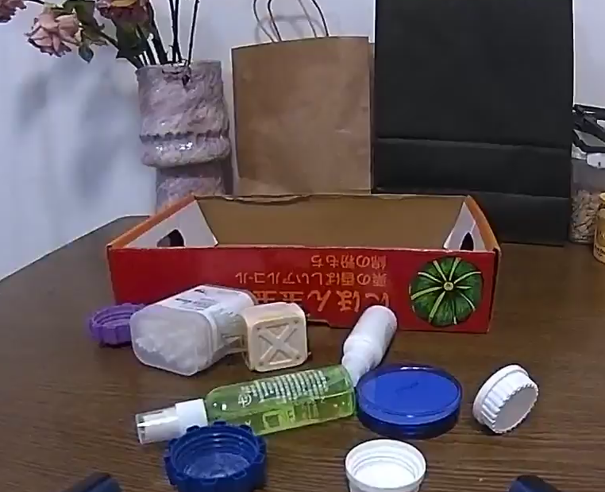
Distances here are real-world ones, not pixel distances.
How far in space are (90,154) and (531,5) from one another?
2.465 ft

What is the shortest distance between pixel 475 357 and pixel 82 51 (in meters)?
0.670

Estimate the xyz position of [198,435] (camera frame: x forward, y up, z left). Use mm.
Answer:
(311, -103, 58)

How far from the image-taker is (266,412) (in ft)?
1.082

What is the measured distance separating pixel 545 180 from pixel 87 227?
2.546ft

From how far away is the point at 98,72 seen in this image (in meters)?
0.958

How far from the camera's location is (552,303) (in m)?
0.532

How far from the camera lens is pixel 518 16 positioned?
0.671 meters

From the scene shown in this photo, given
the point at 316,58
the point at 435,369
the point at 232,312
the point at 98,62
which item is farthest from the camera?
the point at 98,62

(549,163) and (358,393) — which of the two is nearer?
(358,393)

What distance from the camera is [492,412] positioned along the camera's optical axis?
0.317 m

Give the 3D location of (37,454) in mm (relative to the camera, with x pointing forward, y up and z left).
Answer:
(325, -124, 167)

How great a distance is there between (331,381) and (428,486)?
0.294 ft

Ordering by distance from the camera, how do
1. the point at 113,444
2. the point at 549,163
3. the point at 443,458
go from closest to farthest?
1. the point at 443,458
2. the point at 113,444
3. the point at 549,163

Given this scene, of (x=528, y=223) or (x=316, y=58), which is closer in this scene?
(x=528, y=223)

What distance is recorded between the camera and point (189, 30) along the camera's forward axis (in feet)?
2.915

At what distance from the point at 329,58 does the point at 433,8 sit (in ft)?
0.548

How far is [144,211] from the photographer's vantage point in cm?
100.0

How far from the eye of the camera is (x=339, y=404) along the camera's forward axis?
346mm

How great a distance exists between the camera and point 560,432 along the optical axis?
32.6 centimetres

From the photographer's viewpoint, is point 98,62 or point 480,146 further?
point 98,62

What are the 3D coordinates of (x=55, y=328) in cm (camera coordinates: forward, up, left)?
(52.0, -7.2, 23.4)

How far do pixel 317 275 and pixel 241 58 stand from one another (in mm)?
498
